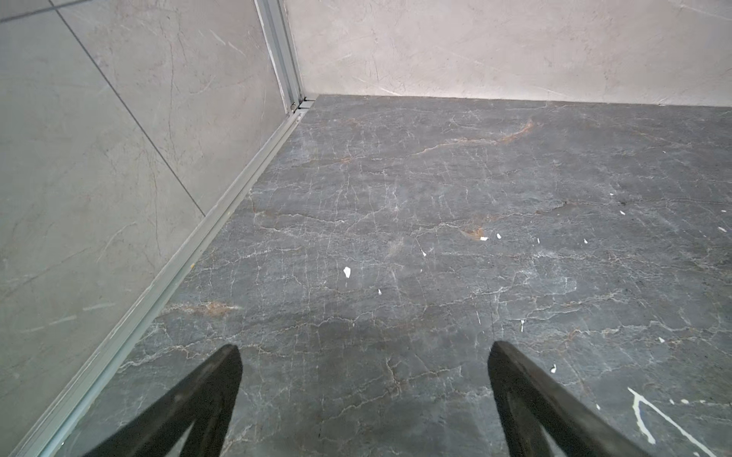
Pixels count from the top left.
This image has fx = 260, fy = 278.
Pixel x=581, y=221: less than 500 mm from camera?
Yes
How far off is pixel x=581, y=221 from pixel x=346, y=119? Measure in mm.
323 mm
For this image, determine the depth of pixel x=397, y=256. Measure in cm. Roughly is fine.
24 cm
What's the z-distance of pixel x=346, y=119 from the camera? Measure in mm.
405 mm
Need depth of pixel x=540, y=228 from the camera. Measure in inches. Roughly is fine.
10 in
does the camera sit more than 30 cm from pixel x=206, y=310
No
